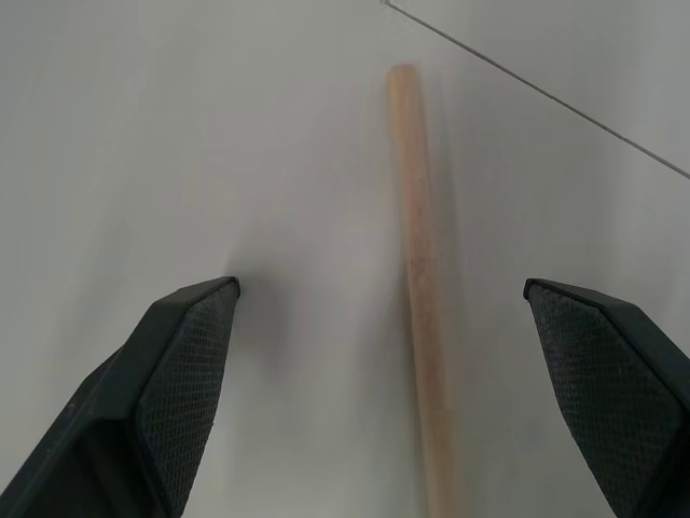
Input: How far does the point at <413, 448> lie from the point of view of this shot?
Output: 10.6 cm
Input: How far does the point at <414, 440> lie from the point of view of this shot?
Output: 10.6 cm
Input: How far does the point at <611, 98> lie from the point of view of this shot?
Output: 12.1 cm
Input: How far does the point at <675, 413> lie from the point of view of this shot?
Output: 5.6 cm
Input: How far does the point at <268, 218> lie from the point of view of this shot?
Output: 10.7 cm
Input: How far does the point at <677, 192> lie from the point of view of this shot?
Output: 11.8 cm
